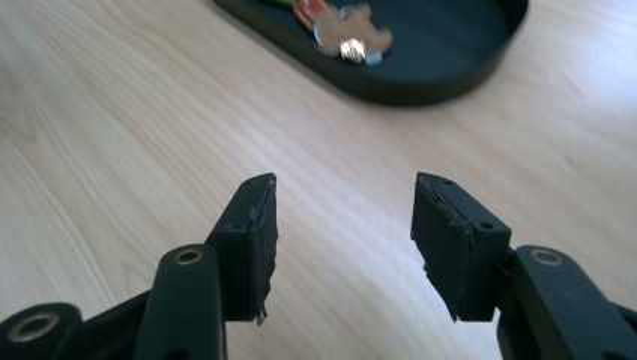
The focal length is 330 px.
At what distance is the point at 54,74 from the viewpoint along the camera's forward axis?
280 mm

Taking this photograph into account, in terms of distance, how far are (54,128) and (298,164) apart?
0.20m

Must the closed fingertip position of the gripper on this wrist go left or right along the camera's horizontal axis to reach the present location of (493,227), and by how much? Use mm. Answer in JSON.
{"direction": "right", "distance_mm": 30}

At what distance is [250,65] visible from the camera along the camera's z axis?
0.846ft

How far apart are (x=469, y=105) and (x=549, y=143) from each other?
2.09 inches

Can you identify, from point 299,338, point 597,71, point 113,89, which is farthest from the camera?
point 113,89

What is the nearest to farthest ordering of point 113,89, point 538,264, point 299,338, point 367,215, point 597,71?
point 538,264, point 299,338, point 367,215, point 597,71, point 113,89

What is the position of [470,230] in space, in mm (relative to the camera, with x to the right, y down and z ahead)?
(34, 11, 72)

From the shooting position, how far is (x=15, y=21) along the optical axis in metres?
0.32

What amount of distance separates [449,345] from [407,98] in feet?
0.48

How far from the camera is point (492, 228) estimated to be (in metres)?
0.07

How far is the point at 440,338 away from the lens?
16.6 centimetres

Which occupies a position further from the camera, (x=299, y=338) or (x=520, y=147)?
(x=520, y=147)

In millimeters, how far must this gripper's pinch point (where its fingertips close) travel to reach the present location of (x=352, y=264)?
85

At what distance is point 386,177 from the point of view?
205 millimetres

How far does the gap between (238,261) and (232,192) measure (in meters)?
0.14

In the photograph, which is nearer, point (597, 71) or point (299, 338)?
point (299, 338)

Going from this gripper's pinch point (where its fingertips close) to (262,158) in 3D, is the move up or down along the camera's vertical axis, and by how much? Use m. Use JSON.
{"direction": "up", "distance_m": 0.021}

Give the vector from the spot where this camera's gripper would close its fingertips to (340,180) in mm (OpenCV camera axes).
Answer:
(5, -6, 95)

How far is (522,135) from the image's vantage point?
8.15 inches

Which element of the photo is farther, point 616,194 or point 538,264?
point 616,194

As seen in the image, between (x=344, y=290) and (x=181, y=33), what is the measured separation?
0.829 feet

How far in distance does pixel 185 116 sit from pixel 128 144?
0.05m

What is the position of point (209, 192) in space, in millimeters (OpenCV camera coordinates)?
(-71, 9, 215)

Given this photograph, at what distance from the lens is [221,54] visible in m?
0.27

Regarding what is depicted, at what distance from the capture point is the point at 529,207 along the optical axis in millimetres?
188

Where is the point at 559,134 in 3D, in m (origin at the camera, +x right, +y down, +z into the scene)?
(0.153, -0.029, 0.205)
